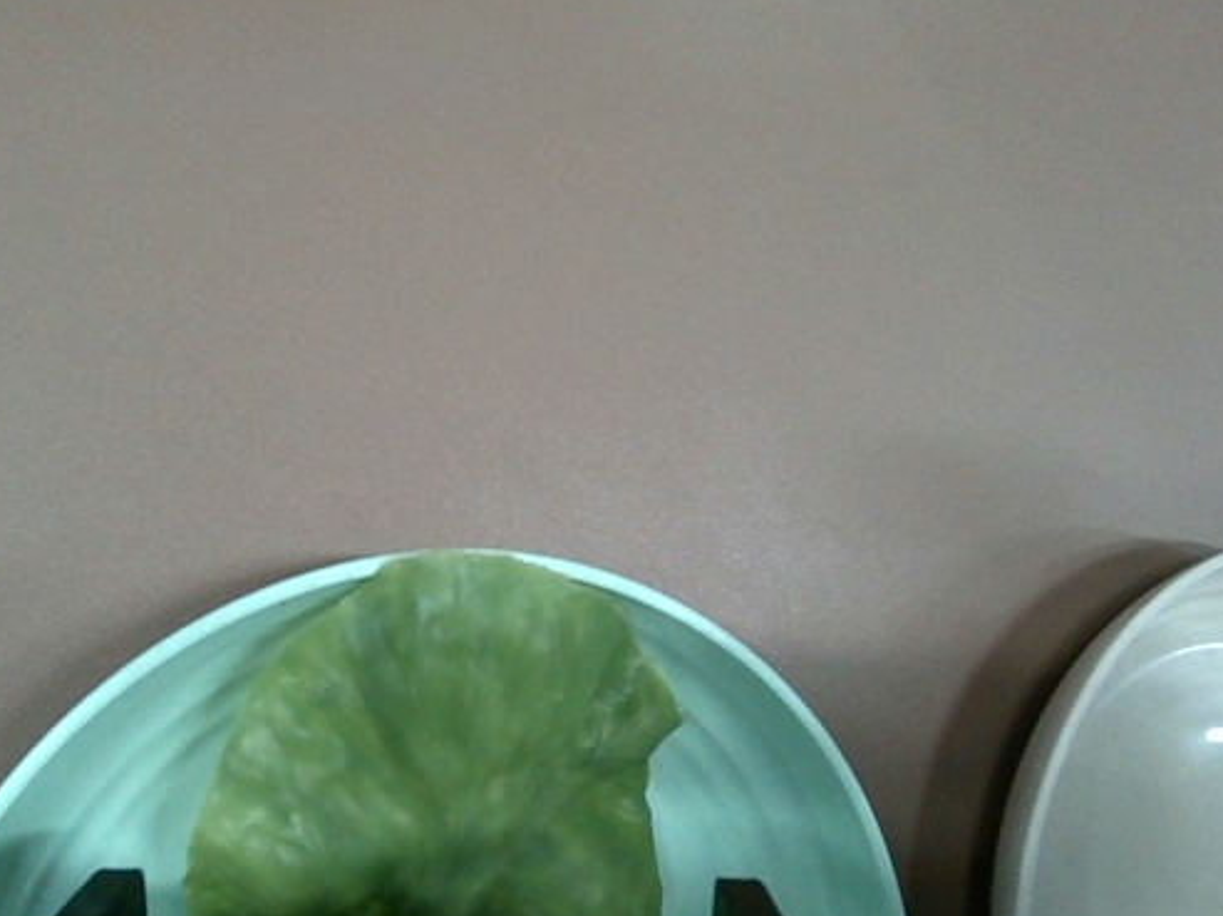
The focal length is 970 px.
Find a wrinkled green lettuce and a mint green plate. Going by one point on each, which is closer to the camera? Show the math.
Wrinkled green lettuce: at (425, 877), depth ~ 18.1 cm
Mint green plate: at (757, 795), depth ~ 21.0 cm
Comparison: 18.1 < 21.0
Closer to the camera: wrinkled green lettuce
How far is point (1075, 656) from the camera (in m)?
0.254
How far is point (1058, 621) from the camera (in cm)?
25.2
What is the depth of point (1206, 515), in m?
0.270
